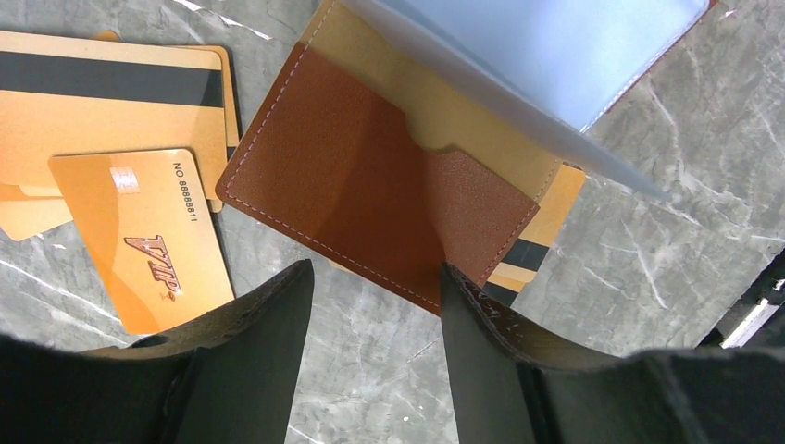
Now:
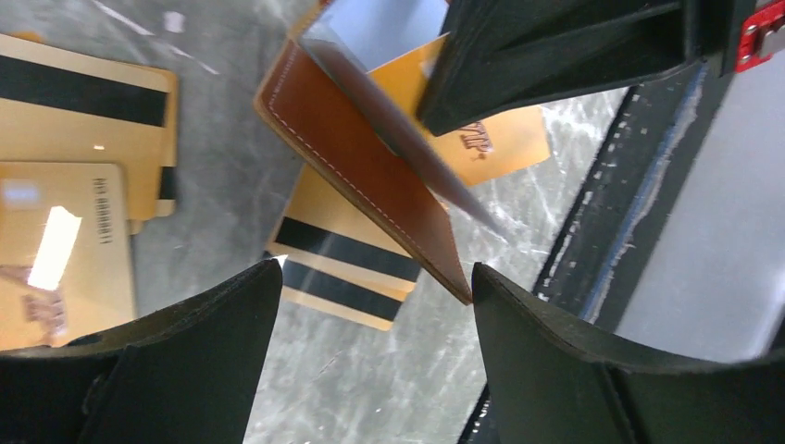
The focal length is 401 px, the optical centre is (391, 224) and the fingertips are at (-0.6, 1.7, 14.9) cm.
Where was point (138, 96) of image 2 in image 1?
[198, 79]
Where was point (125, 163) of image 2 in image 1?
[195, 147]
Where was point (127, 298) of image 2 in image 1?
[222, 269]
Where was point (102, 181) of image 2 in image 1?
[180, 165]
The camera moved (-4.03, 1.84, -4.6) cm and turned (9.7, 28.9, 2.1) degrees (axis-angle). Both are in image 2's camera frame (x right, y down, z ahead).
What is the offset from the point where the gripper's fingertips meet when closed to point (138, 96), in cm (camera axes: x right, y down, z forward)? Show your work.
Match in image 1: (198, 79)
Lens distortion: small
Corrected for the turn = (198, 79) rotated by (-9.7, -28.9, -2.1) degrees = (-152, 113)
Shift in x = -152 - 138 = -290 px
Pixels from centre = -152 - 391 = -543 px
Depth = (focal length * move right - pixels from centre * move ahead) / shift = (401 * (-4.03) - (-543) * (-4.6)) / (-290) = (-1616.03 - 2497.8) / (-290) = -4113.83 / (-290) = 14.2 cm
Right of the camera: about -9.1 cm
Down from the camera: about -4.6 cm
Offset = (right, down, depth) - fingertips = (-9.1, -4.6, 14.2) - (-0.6, 1.7, 14.9) = (-8.5, -6.3, -0.7) cm
Is that point where the fingertips would close? no
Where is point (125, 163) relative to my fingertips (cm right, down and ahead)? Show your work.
Match in image 1: (195, 147)
Lens distortion: small
Corrected for the turn = (195, 147) rotated by (-9.7, -28.9, -2.1) degrees = (-173, 210)
Shift in x = -173 - 125 = -298 px
Pixels from centre = -173 - 391 = -564 px
Depth = (focal length * move right - pixels from centre * move ahead) / shift = (401 * (-4.03) - (-564) * (-4.6)) / (-298) = (-1616.03 - 2594.4) / (-298) = -4210.43 / (-298) = 14.1 cm
Right of the camera: about -9.5 cm
Down from the camera: about -2.2 cm
Offset = (right, down, depth) - fingertips = (-9.5, -2.2, 14.1) - (-0.6, 1.7, 14.9) = (-8.9, -3.9, -0.8) cm
Is that point where the fingertips would close? no
